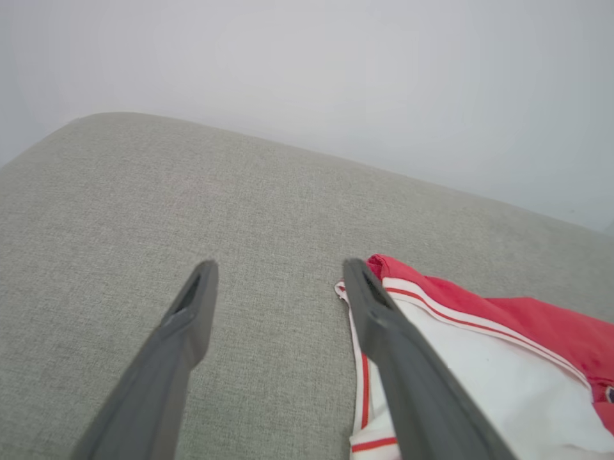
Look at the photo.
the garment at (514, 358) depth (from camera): 231 millimetres
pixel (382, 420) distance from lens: 195 millimetres
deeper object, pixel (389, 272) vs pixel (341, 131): Pixel (341, 131)
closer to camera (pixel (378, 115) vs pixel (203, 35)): Pixel (203, 35)
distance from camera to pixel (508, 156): 622 millimetres
